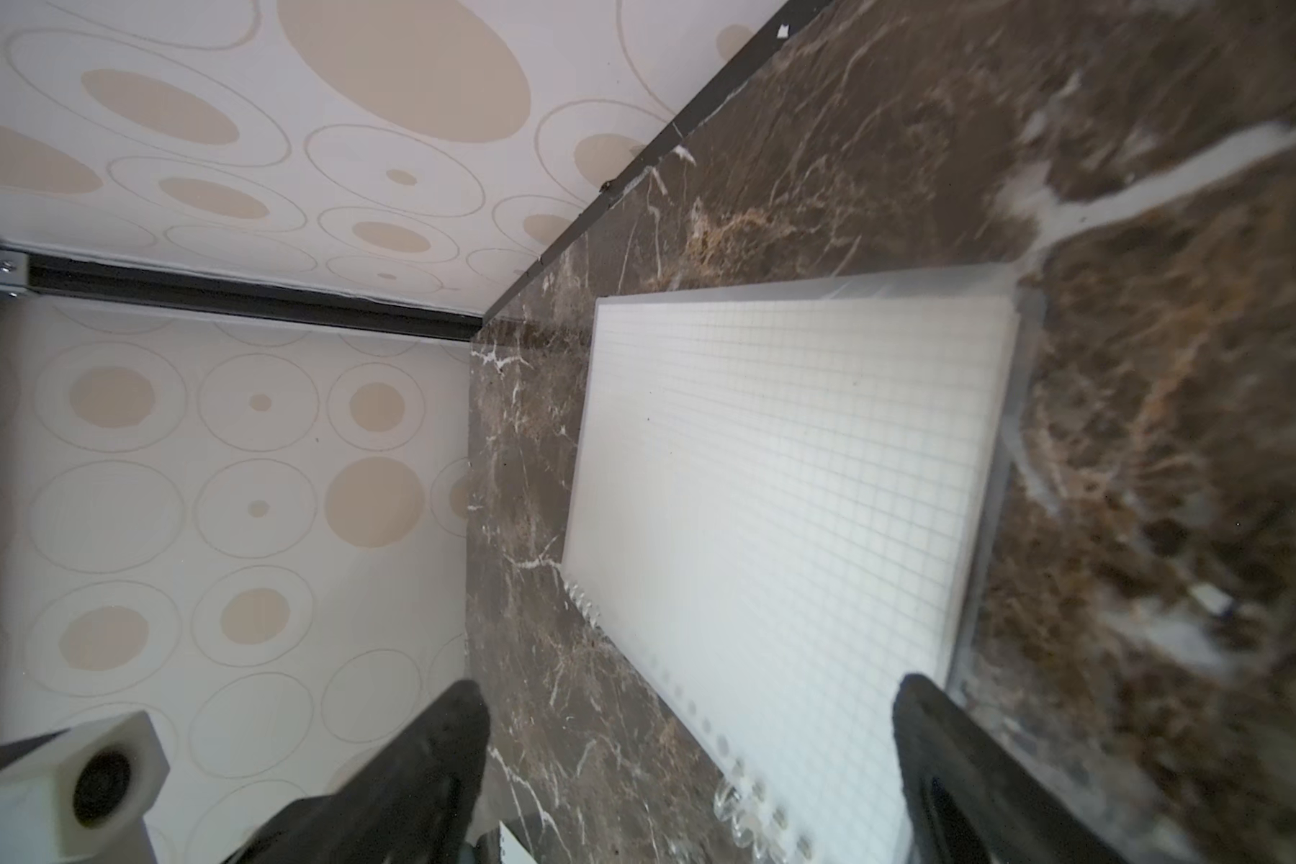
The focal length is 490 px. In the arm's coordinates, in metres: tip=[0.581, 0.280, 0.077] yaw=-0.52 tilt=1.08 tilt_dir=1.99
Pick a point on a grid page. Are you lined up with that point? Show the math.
Grid page: at (789, 427)
Going straight down, the gripper lands at: (871, 650)
Gap right in the image ≈ -0.026 m
Gap up in the image ≈ 0.056 m
Image right, in the arm's axes = (cos(yaw), sin(yaw)) = (cos(-0.52), sin(-0.52)) = (0.868, -0.497)
Image up, in the arm's axes = (-sin(yaw), cos(yaw)) = (0.497, 0.868)
Move = gap right × image right + gap up × image up = -0.026 × (0.868, -0.497) + 0.056 × (0.497, 0.868) = (0.005, 0.062) m
Target = tip + move = (0.581, 0.280) + (0.005, 0.062) = (0.586, 0.342) m
Length of the move = √(0.005² + 0.062²) = 0.062 m
Lined up (within 0.02 m)? 0.062 ≥ 0.02, so no
